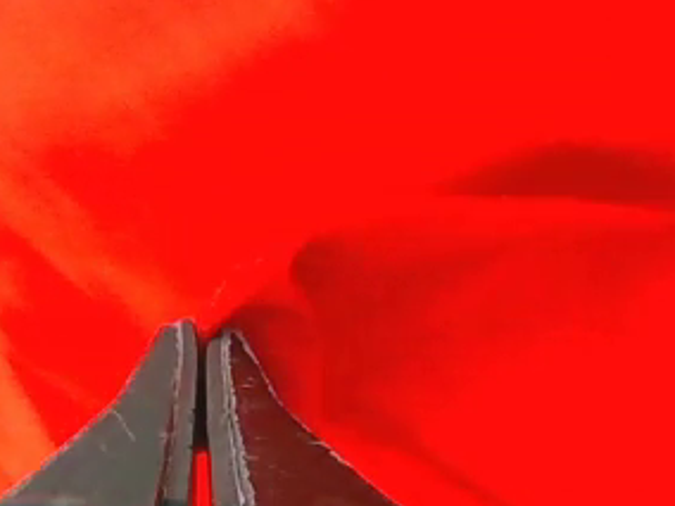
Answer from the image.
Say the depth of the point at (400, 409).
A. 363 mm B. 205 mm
B
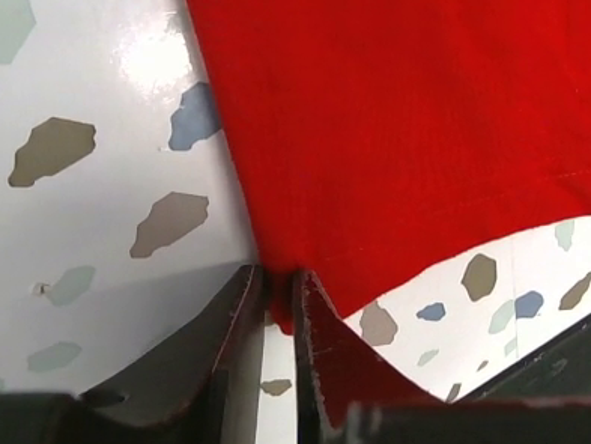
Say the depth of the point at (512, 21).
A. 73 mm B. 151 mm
B
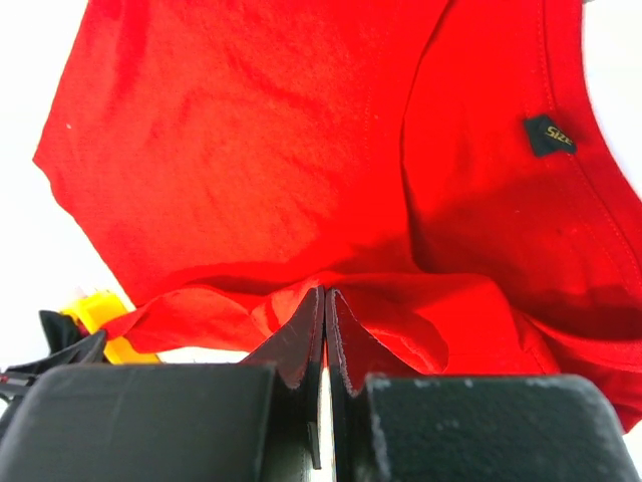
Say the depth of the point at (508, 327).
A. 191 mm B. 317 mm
A
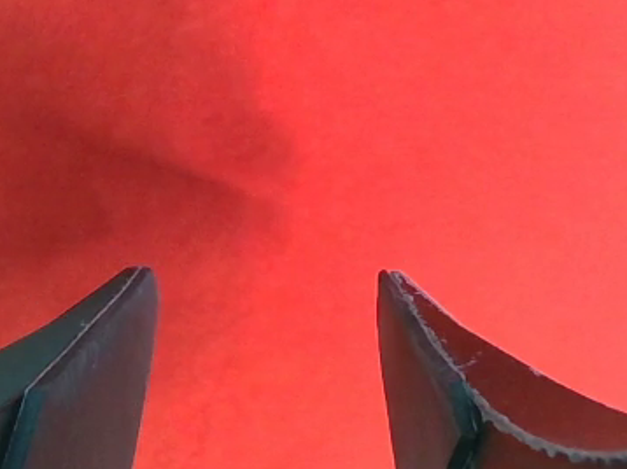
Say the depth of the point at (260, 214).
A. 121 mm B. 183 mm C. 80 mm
B
